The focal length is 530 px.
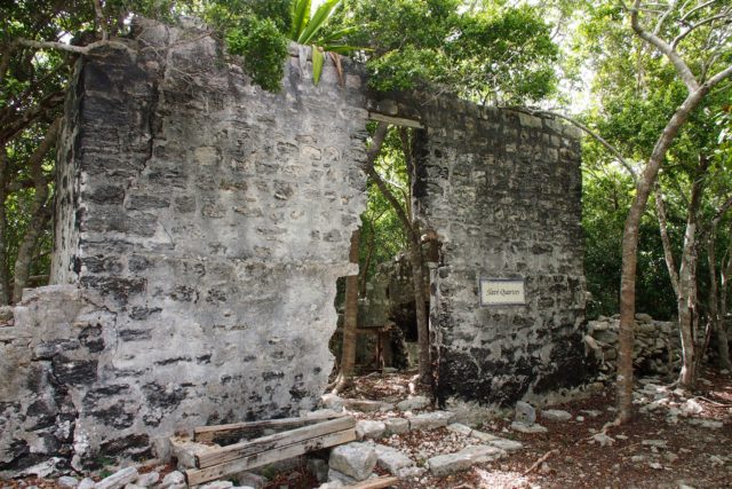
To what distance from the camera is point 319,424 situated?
439 centimetres

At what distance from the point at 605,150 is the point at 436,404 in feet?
18.5

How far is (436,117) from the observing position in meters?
6.35

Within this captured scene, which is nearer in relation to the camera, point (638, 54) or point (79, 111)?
point (79, 111)

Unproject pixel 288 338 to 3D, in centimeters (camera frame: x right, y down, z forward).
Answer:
(-73, 88, 502)

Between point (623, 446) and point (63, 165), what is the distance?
6.16 metres

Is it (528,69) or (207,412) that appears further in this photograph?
(528,69)

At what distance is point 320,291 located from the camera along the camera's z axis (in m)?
5.21

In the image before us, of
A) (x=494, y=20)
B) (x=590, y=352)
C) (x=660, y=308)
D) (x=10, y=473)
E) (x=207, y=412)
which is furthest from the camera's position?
(x=660, y=308)

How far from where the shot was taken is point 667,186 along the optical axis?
9531 millimetres

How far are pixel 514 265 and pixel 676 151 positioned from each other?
118 inches

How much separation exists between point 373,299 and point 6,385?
8.13 meters

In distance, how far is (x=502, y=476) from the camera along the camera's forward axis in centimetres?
456

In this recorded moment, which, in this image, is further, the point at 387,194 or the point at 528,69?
the point at 387,194

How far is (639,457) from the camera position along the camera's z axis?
5.14 meters

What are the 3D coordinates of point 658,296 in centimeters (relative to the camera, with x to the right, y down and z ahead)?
(575, 101, 1048)

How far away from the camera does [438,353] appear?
6.08m

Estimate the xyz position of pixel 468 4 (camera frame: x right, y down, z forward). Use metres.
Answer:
(1.71, -4.01, 8.90)

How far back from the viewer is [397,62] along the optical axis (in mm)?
5719

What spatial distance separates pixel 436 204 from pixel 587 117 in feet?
10.7

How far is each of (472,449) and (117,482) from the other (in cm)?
304

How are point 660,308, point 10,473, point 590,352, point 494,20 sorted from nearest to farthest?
1. point 10,473
2. point 494,20
3. point 590,352
4. point 660,308

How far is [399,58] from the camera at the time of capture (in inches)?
227
